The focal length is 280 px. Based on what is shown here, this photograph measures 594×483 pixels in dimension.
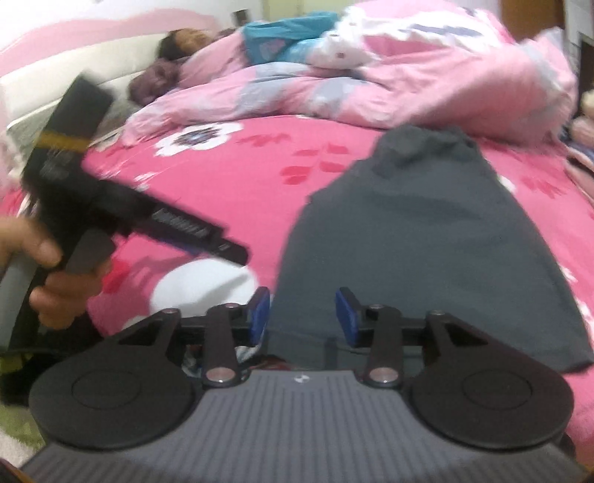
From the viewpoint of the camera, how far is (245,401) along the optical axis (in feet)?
0.16

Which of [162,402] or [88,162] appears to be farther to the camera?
[88,162]

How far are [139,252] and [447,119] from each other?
0.64 m

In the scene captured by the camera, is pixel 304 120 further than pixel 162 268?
Yes

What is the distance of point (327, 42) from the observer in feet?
2.35

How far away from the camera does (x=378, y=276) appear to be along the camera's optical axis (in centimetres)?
22.3

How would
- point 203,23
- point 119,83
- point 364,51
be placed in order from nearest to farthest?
point 364,51 < point 119,83 < point 203,23

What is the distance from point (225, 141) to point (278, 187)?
29.5 cm

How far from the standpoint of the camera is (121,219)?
129 millimetres

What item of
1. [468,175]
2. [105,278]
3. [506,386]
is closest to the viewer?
[506,386]

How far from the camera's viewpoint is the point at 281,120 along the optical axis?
73.3cm

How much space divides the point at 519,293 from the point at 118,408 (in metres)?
0.28

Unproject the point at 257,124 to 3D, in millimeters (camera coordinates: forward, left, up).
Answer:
(704, 119, 283)

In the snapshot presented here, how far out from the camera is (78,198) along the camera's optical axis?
0.11 m

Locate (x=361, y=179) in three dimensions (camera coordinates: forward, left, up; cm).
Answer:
(33.8, -7.4, 6.3)

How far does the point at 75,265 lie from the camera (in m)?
0.13

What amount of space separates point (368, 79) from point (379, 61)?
2.69 inches

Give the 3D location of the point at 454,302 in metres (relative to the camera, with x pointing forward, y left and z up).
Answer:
(0.192, -0.122, -0.058)

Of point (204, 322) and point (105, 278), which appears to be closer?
point (204, 322)

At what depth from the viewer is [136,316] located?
0.672 ft

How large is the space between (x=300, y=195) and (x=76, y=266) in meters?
0.29

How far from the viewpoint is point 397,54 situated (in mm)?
648

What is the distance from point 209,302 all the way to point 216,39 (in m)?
1.16
